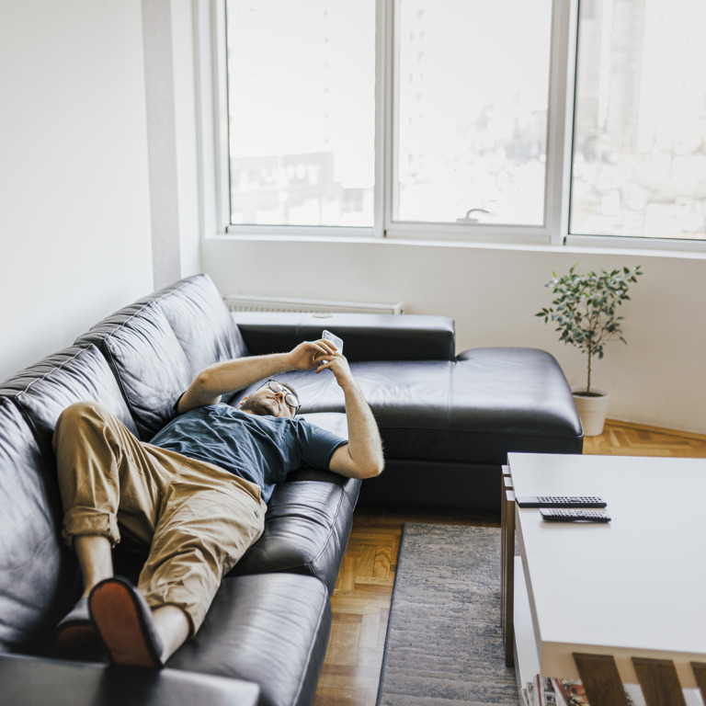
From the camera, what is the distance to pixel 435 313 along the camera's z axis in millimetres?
4195

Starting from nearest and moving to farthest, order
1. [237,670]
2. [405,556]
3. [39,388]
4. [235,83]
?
[237,670]
[39,388]
[405,556]
[235,83]

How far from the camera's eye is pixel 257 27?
4.42 m

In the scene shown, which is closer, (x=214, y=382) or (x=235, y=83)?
(x=214, y=382)

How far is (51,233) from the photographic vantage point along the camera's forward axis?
9.27 ft

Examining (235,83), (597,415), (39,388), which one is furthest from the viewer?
(235,83)

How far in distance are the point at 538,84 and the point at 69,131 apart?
7.73ft

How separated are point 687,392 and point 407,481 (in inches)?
69.2

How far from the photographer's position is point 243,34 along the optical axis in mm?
4453

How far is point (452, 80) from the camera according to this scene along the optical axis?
13.6 feet

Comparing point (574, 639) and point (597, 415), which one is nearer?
point (574, 639)

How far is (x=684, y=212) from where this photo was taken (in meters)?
3.83

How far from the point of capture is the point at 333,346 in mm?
2402

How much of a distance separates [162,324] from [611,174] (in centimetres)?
248

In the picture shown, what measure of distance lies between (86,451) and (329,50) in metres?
3.29

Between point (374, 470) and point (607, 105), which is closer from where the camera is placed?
point (374, 470)

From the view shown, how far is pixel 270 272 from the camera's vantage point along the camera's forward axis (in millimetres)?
4426

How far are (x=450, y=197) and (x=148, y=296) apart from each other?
2.04 m

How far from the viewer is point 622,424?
395 cm

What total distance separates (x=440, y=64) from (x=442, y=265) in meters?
1.07

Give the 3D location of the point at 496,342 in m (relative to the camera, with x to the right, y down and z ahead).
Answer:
(0.76, -0.06, 4.12)

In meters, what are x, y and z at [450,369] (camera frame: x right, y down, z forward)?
(0.41, 0.07, 3.24)

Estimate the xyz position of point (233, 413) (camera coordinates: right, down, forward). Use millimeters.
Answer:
(-355, 178, 2299)
